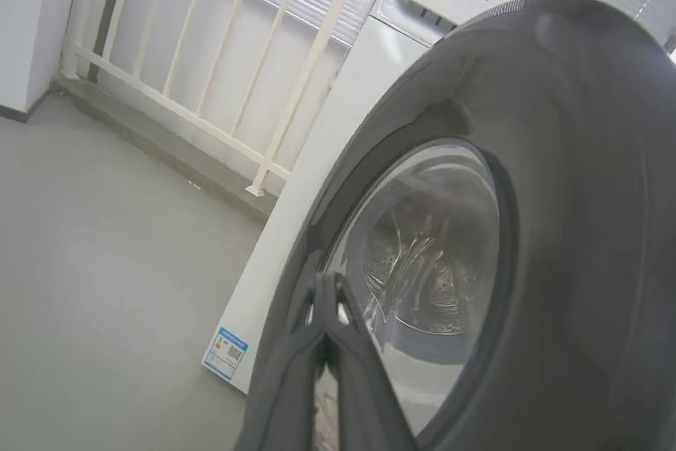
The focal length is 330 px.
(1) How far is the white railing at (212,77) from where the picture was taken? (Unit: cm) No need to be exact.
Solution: 129
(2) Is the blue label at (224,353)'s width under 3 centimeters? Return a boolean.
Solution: false
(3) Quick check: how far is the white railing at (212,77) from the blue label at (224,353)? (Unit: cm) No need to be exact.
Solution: 110
